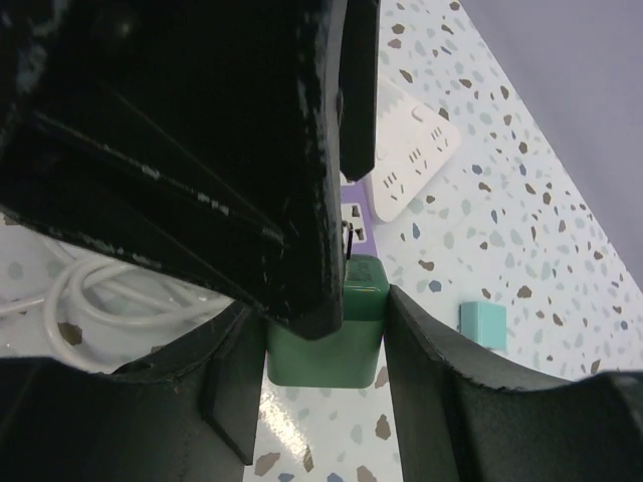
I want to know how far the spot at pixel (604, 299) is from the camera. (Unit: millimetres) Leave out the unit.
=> 504
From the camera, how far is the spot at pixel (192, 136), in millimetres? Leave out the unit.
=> 68
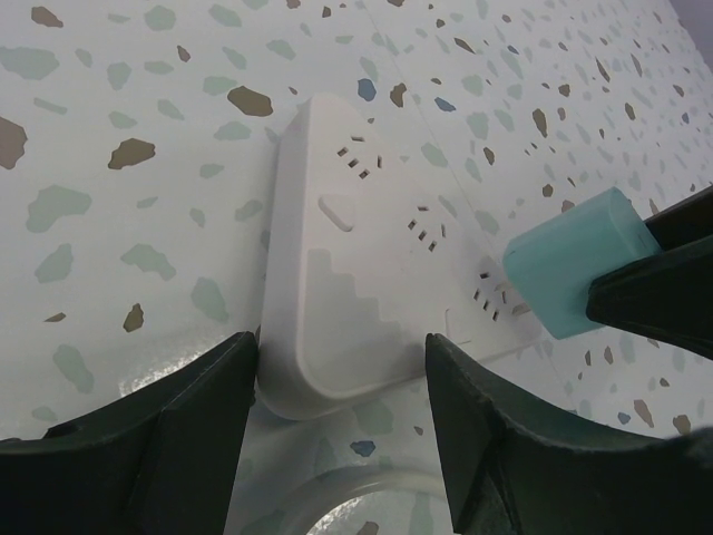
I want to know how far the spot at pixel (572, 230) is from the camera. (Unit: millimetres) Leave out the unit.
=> 143
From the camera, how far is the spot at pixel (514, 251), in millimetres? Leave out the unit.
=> 161
